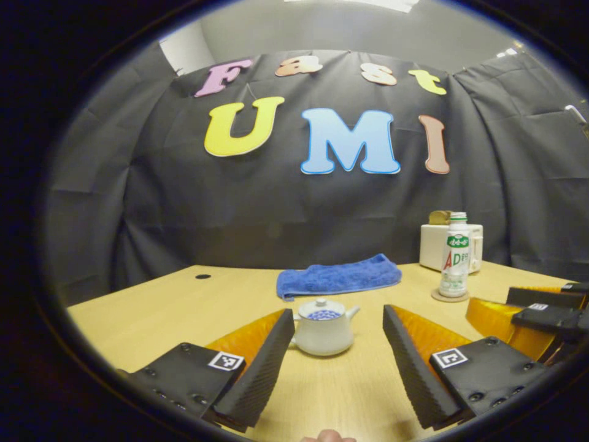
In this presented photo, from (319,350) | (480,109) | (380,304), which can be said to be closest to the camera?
(319,350)

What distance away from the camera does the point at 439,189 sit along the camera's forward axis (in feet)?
2.079

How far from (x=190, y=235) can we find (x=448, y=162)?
1.159 meters

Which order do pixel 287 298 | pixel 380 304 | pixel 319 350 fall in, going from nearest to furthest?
pixel 319 350, pixel 380 304, pixel 287 298

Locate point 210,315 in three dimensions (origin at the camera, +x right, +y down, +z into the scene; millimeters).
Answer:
(-182, 210, 332)

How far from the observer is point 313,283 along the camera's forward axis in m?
0.462

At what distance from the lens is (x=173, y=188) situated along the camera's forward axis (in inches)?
28.86

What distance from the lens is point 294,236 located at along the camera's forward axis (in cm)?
70.6

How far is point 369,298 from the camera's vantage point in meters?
0.394

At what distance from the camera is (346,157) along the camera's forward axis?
67.7cm

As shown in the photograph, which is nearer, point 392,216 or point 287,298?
point 287,298

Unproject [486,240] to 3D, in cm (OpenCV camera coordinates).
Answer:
(83.4, 9.5, 55.7)

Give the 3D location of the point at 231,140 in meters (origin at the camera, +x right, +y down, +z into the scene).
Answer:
(-0.273, -0.363, 0.719)

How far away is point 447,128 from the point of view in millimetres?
620

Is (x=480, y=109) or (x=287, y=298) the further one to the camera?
(x=480, y=109)

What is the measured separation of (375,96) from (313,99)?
276mm

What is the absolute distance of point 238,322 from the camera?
12.33 inches

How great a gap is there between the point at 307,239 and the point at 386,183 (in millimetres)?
373

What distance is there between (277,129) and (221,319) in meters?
0.733

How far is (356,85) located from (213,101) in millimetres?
686

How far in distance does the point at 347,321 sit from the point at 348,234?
0.484 meters

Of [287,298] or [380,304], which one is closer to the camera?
[380,304]

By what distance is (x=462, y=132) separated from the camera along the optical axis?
23.85 inches
